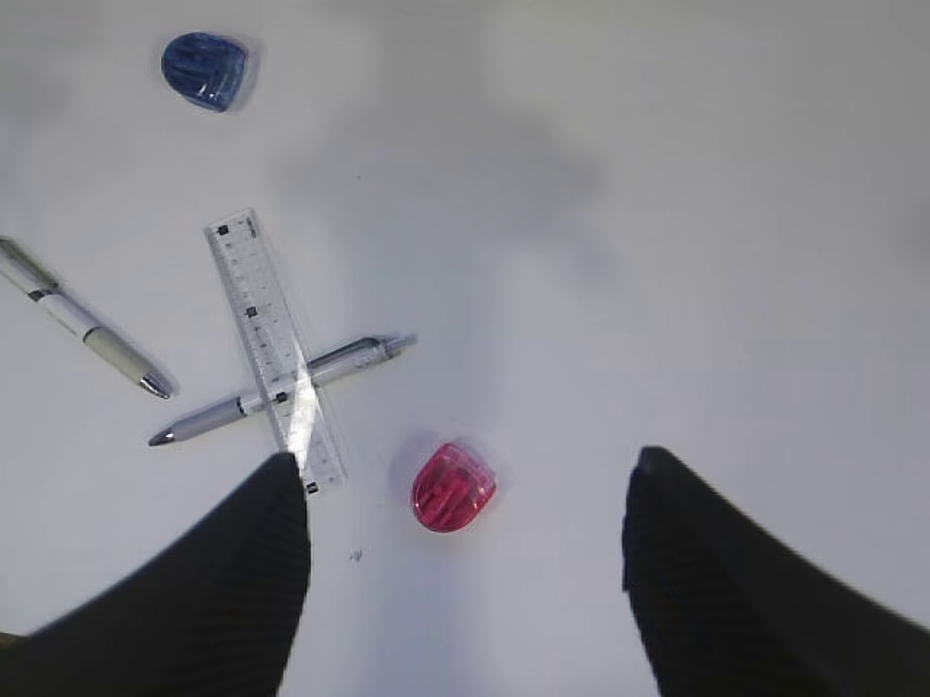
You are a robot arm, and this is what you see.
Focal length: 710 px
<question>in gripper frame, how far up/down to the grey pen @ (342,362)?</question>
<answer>Down by 10 cm.</answer>
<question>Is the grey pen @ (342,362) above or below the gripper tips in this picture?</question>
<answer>Above.</answer>
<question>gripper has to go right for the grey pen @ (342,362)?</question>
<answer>No.</answer>
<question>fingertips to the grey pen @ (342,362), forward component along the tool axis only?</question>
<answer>24 cm.</answer>
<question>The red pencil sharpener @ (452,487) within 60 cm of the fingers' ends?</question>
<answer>Yes.</answer>
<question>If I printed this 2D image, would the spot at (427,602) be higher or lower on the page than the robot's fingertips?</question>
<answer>Lower.</answer>
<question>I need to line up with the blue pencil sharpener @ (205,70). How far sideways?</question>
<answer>Left by 13 cm.</answer>
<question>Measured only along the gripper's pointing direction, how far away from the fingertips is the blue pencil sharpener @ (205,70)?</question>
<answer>31 cm.</answer>
